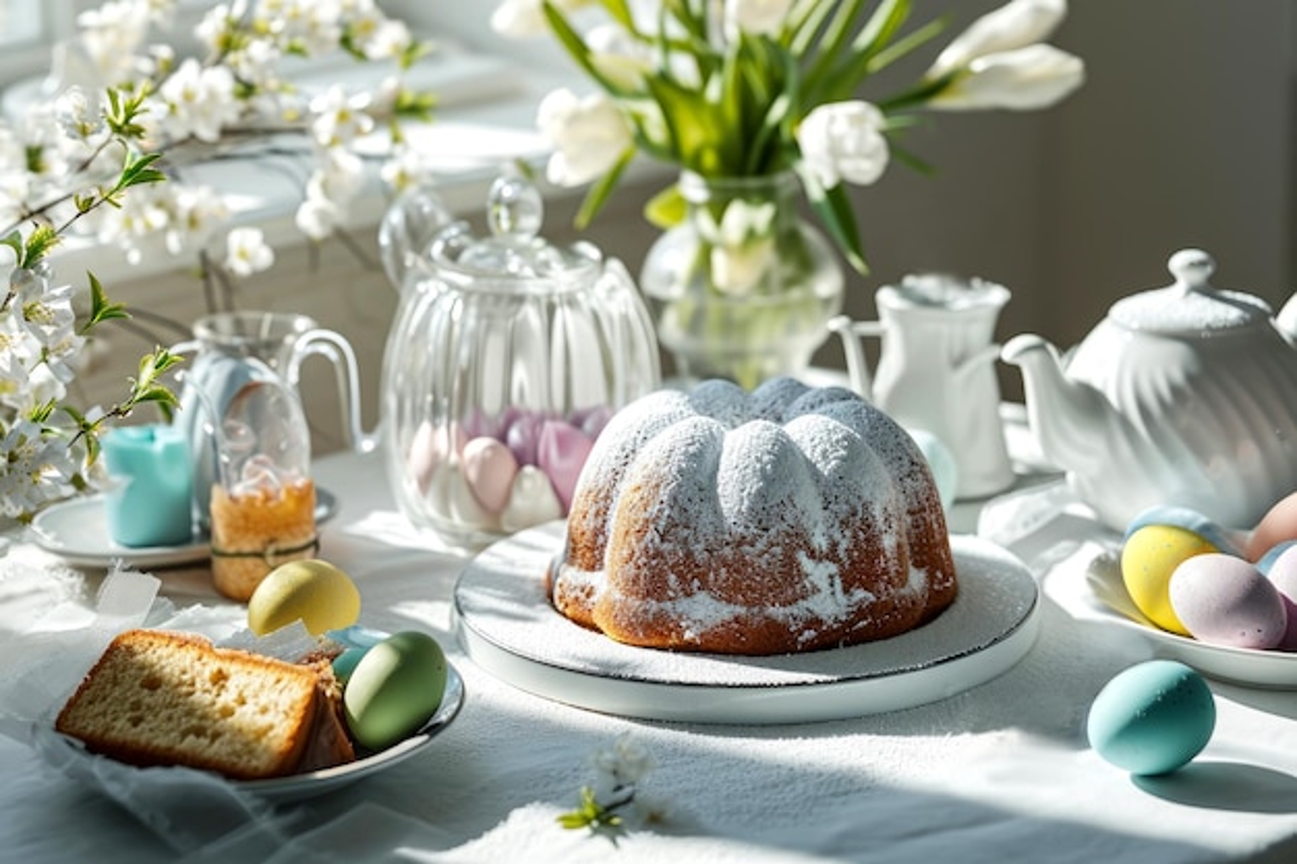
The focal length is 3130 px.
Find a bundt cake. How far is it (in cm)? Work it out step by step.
Position in the image: (755, 525)
Edges: (568, 529), (941, 521)
Size in the image = √((941 − 568)² + (529 − 521)²) = 373 px
Physical size ≈ 19.0 cm
Depth = focal length × physical size ÷ size in the image = 3130 × 19.0 ÷ 373 = 159.4 cm
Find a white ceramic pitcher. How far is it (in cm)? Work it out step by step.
Position in the image: (939, 369)
Edges: (902, 280), (991, 494)
Size in the image = √((991 − 902)² + (494 − 280)²) = 232 px
Physical size ≈ 13.9 cm
Depth = focal length × physical size ÷ size in the image = 3130 × 13.9 ÷ 232 = 187.5 cm
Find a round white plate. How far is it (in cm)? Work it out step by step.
Position in the image: (728, 680)
Edges: (463, 643), (1026, 651)
Size in the image = √((1026 − 463)² + (651 − 643)²) = 563 px
Physical size ≈ 28.5 cm
Depth = focal length × physical size ÷ size in the image = 3130 × 28.5 ÷ 563 = 158.4 cm
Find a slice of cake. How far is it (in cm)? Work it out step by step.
Position in the image: (206, 709)
Edges: (75, 693), (342, 726)
Size in the image = √((342 − 75)² + (726 − 693)²) = 269 px
Physical size ≈ 12.7 cm
Depth = focal length × physical size ÷ size in the image = 3130 × 12.7 ÷ 269 = 147.8 cm
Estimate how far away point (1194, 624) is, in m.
1.600
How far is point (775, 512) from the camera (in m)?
1.575
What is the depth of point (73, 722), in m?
1.488
